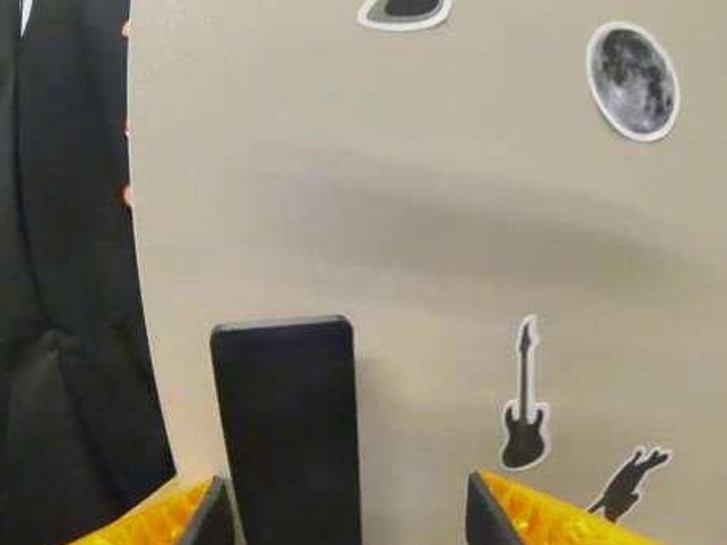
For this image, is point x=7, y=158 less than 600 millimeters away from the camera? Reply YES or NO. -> NO.
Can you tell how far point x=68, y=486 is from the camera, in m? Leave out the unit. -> 0.870
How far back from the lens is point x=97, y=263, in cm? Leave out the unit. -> 89.3
